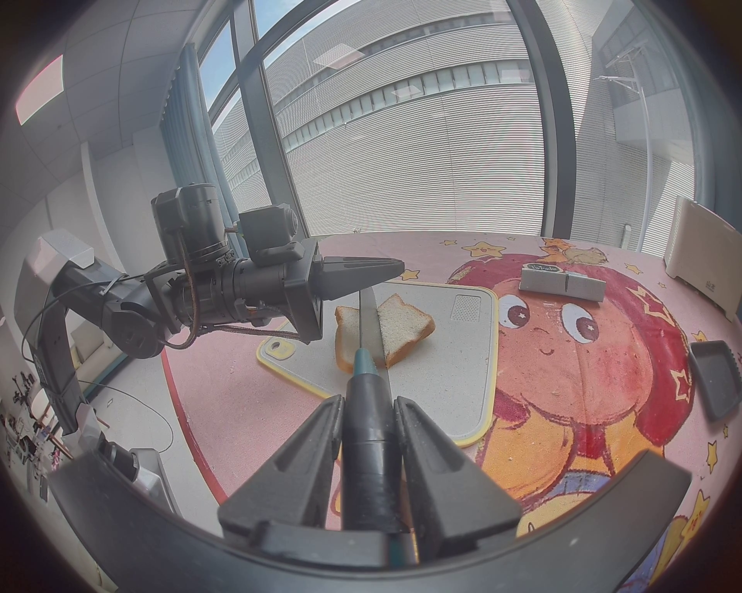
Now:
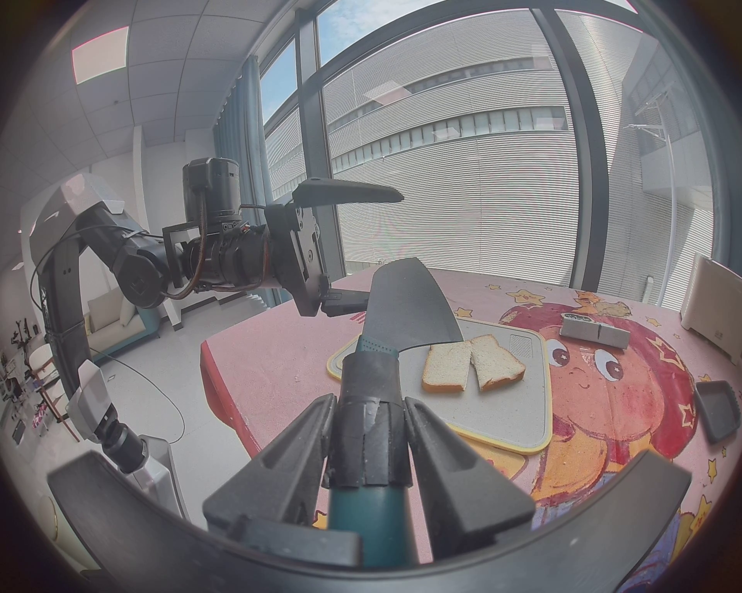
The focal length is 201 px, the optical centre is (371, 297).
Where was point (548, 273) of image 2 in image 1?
[518, 225]
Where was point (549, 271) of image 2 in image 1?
[519, 222]
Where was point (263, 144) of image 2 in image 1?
[210, 131]
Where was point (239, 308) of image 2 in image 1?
hidden
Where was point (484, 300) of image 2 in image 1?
[435, 259]
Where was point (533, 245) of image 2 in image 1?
[499, 196]
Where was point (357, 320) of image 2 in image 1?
hidden
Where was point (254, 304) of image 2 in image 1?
hidden
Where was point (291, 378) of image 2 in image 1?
[226, 370]
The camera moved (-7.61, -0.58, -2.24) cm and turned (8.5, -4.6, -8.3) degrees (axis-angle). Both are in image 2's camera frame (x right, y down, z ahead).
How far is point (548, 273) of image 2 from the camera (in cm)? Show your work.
Match in image 1: (518, 225)
Lens distortion: too large to triangulate
Estimated depth ≈ 70.7 cm
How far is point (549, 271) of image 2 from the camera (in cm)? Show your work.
Match in image 1: (519, 222)
Lens distortion: too large to triangulate
Estimated depth ≈ 70.1 cm
